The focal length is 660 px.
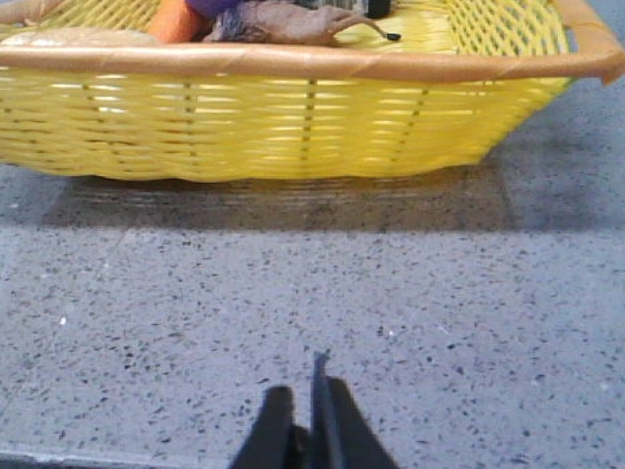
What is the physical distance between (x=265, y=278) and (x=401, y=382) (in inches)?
2.86

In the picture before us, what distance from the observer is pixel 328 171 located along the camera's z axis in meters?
0.280

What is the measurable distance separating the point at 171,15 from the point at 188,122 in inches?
9.16

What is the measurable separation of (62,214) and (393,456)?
193 mm

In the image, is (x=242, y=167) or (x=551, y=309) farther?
(x=242, y=167)

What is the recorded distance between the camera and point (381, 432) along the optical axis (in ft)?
0.618

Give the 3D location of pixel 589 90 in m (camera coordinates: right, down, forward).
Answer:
(0.169, -0.087, 0.414)

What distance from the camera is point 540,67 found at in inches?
8.97

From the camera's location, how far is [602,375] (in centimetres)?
20.5

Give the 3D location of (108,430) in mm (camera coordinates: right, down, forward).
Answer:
(-60, 57, 191)

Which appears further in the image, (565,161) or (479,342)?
(565,161)

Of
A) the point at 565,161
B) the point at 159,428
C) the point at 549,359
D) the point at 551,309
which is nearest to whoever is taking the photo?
the point at 159,428

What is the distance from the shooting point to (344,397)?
105 millimetres

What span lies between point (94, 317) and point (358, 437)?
0.168 m

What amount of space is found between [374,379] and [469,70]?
109 mm

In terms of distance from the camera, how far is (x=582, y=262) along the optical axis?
256 millimetres

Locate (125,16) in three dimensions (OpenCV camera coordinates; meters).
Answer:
(-0.131, -0.153, 0.469)

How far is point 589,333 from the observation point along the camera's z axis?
221mm

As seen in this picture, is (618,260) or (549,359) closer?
(549,359)

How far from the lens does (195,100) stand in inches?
9.65

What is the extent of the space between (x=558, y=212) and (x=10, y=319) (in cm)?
22.4

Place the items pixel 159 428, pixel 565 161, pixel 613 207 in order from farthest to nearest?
1. pixel 565 161
2. pixel 613 207
3. pixel 159 428

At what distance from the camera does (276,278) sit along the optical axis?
25.3 centimetres
